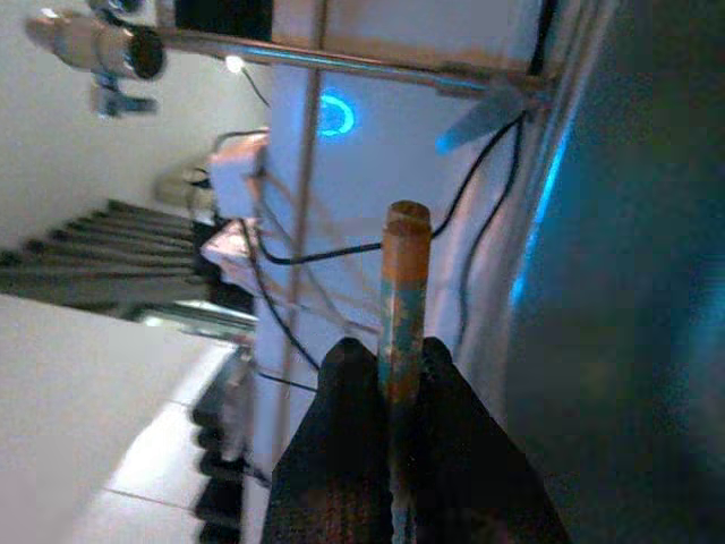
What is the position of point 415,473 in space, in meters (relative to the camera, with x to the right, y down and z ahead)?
(0.009, 0.035, 0.076)

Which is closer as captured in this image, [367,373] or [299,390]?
[367,373]

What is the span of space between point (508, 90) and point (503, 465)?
32.0cm

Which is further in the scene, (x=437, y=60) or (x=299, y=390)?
(x=299, y=390)

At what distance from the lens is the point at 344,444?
64 millimetres

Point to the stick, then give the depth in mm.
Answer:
(403, 295), 73 mm

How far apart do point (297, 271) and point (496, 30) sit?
0.30m

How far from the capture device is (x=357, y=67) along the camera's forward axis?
0.35m

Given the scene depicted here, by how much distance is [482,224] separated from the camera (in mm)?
451

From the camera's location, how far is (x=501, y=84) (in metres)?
0.33

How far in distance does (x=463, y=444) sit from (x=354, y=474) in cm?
1.7

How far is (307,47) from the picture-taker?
0.36m

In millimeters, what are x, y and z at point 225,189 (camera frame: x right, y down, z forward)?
(-130, -72, 425)

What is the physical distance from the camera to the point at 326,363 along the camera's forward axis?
0.09 m

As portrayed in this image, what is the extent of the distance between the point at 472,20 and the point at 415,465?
0.38 metres

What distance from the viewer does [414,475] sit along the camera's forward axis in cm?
7.6

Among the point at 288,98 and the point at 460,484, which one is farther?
the point at 288,98

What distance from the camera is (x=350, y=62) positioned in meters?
0.35
